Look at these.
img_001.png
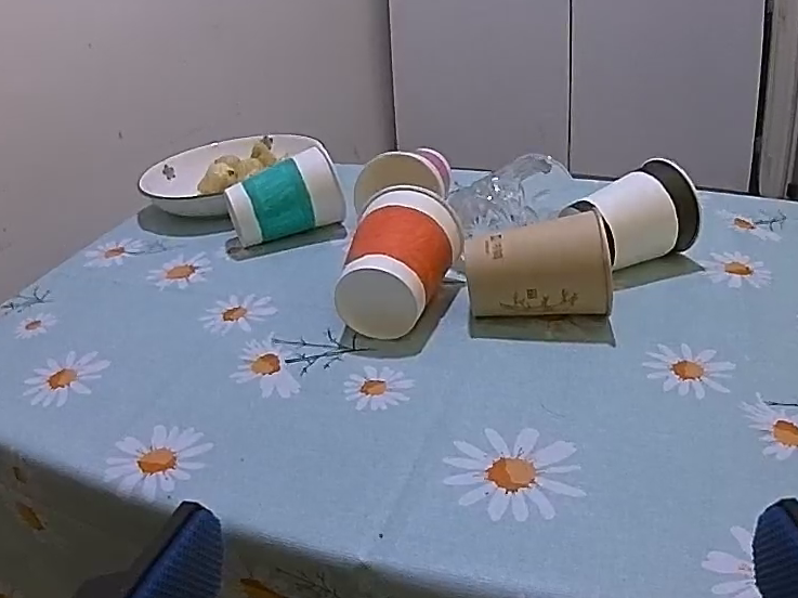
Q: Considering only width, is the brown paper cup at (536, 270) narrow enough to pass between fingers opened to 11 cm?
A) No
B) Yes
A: B
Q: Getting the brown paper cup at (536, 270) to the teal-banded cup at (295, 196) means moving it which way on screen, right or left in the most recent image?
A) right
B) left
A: B
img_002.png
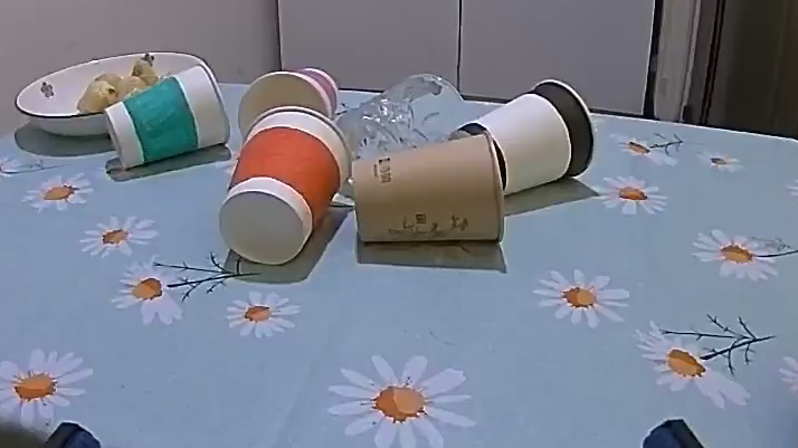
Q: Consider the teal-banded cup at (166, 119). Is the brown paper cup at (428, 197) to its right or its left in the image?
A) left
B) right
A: B
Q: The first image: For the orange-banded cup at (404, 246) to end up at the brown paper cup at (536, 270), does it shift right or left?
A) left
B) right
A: B
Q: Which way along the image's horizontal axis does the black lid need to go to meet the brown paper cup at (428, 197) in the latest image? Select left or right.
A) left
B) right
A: A
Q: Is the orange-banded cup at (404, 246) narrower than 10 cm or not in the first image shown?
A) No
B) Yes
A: B
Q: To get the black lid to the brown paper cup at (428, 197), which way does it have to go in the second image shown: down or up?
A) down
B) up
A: A
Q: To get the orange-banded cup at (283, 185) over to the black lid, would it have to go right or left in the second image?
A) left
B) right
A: B
